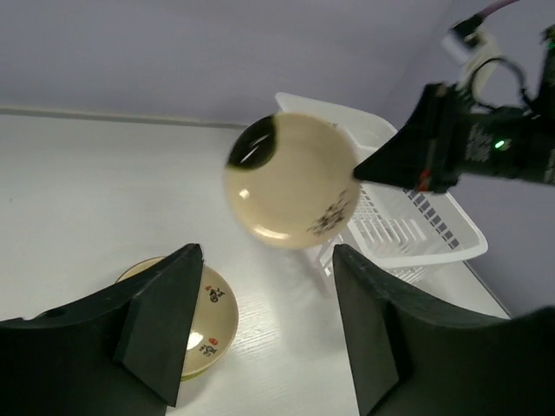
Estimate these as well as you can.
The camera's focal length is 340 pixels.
camera range gap the spot at 401,55 over the spot at 336,209 (inches) = 22.3
shallower of the green light located at 499,144 and the spot at 67,212 = green light located at 499,144
the spot at 332,376 distance to camera (inches) = 18.6
the spot at 518,292 z-depth (inches) = 30.9
spatial distance the green light located at 499,144 to the spot at 67,212 (inches) = 21.3
